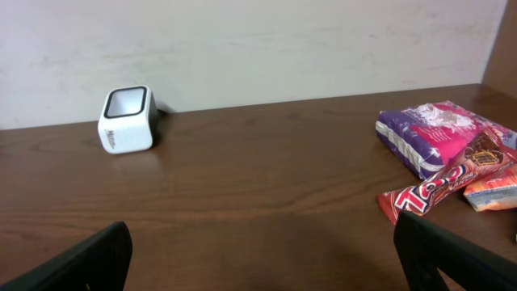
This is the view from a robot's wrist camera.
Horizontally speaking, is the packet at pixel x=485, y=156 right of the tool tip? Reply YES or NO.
YES
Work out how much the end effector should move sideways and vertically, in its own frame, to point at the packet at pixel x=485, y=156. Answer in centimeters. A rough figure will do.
right: 26 centimeters and down: 6 centimeters
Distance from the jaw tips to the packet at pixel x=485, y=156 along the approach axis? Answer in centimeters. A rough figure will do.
~19 centimeters
